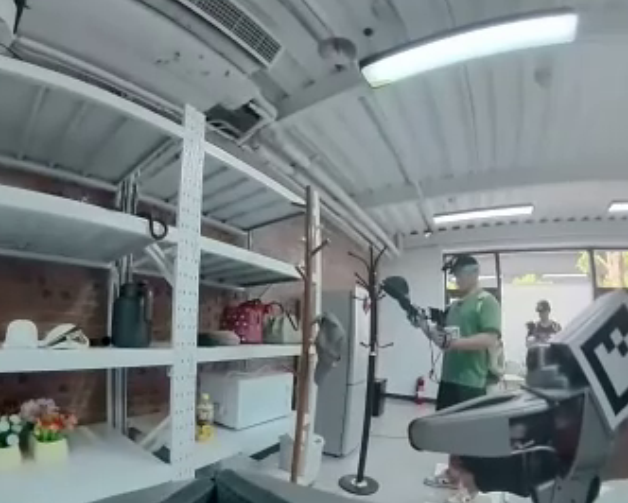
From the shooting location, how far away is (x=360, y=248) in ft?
16.120

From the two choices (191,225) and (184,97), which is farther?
(184,97)

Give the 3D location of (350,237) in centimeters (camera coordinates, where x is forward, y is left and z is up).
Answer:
(440.6, -52.8, 20.7)

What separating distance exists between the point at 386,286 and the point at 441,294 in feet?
12.237

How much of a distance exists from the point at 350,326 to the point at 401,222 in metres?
3.047

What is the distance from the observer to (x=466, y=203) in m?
4.314

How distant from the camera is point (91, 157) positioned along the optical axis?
1054 millimetres

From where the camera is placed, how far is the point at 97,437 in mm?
772

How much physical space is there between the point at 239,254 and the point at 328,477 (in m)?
1.828

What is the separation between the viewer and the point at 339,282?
390.5cm

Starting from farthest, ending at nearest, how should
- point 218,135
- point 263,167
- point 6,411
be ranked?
1. point 263,167
2. point 218,135
3. point 6,411

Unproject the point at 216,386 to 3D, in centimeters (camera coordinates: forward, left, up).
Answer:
(123.3, 45.3, -65.1)

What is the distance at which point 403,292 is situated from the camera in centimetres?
198.4

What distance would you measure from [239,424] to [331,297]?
1.551m

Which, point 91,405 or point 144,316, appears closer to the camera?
point 144,316

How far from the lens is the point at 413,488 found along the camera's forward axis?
173.5 centimetres

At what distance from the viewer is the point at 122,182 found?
1.301m

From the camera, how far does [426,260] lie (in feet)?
18.042

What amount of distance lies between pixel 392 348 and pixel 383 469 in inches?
126.71

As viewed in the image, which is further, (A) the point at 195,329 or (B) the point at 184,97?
(B) the point at 184,97

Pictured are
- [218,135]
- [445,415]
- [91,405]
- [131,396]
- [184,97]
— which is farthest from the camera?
[218,135]

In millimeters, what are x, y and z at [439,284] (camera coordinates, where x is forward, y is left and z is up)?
(5316, -2253, -500)

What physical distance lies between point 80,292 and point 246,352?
877mm
